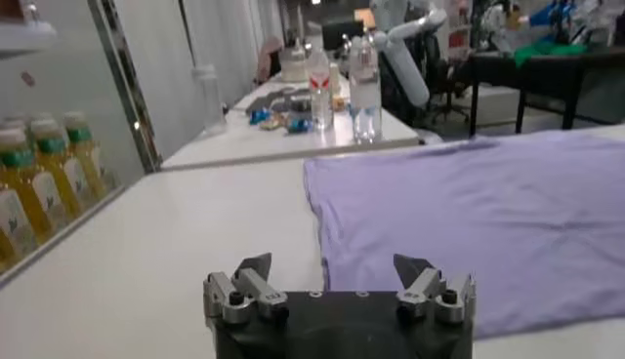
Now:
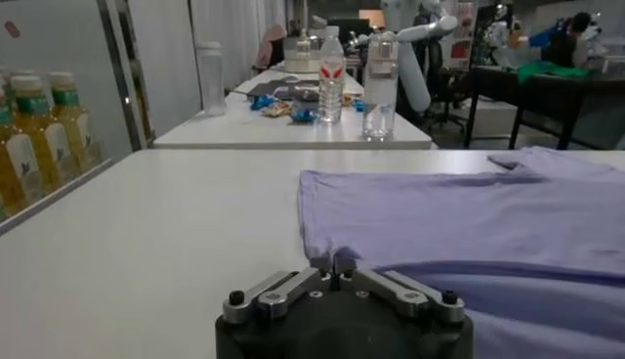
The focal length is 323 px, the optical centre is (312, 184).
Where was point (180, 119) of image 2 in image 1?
[187, 139]
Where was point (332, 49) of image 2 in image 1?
[318, 60]
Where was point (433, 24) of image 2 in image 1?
[422, 20]
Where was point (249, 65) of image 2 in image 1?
[250, 79]
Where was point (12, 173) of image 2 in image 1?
[39, 207]
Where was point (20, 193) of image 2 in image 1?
[48, 224]
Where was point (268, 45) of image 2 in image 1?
[266, 57]
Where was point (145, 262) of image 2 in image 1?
[158, 273]
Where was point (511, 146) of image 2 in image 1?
[517, 130]
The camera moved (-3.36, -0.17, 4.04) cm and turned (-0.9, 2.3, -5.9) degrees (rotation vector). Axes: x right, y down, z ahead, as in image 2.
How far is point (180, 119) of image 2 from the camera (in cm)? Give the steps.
Match in image 1: (187, 139)
Lens distortion: small
Without the rotation = (187, 139) rotated by (0.9, -2.3, 5.9) degrees = (177, 120)
Shift in x = 177 - 180 = -3 px, too small to triangulate
Depth by eye ≈ 251.5 cm
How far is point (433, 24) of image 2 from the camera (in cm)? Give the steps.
Match in image 1: (422, 20)
Lens distortion: small
Without the rotation = (422, 20) rotated by (0.9, -2.3, 5.9) degrees = (425, 27)
Shift in x = 425 - 433 = -8 px, too small to triangulate
Depth by eye ≈ 181.6 cm
